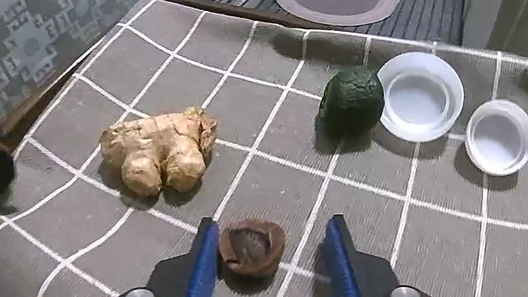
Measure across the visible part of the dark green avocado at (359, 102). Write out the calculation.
True size ≈ 2.7 cm
Edge pixels: (319, 107), (383, 100)
Size in the image = √((383 − 319)² + (107 − 100)²) = 64 px
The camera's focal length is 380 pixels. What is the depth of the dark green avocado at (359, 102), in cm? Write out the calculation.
Distance = focal length × true size ÷ size in the image = 380 × 2.7 ÷ 64 = 16.0 cm
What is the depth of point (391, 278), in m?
0.086
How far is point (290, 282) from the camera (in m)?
0.115
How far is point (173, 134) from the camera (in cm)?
13.9
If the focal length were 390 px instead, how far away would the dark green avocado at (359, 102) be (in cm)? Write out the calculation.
Distance = focal length × true size ÷ size in the image = 390 × 2.7 ÷ 64 = 16.5 cm
